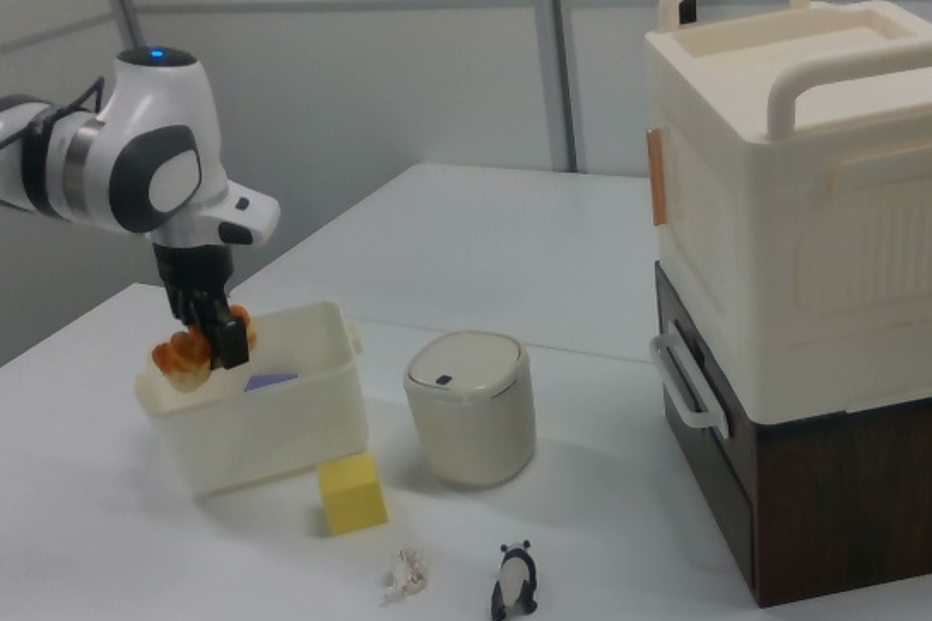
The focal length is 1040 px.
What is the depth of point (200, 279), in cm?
105.7
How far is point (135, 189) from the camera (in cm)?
88.9
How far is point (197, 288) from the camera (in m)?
1.062
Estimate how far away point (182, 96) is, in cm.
93.3
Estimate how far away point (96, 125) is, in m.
0.894
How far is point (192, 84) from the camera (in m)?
0.940
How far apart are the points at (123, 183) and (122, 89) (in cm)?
9.4
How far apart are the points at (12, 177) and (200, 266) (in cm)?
19.6
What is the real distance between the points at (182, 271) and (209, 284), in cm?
3.1
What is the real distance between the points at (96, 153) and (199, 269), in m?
0.189
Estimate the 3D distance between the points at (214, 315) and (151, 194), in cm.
21.9
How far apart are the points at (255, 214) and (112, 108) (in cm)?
17.0
